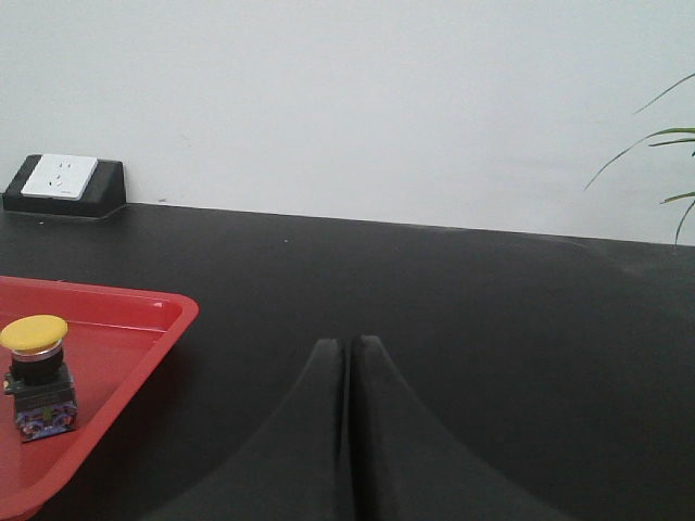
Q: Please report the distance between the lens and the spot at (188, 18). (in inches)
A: approx. 30.9 inches
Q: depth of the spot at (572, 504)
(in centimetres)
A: approx. 34.5 centimetres
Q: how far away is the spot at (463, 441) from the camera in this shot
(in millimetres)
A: approx. 392 millimetres
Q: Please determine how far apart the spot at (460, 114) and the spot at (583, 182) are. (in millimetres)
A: approx. 225 millimetres
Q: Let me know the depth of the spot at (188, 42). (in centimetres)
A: approx. 79.8 centimetres
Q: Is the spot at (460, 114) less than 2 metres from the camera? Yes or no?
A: yes
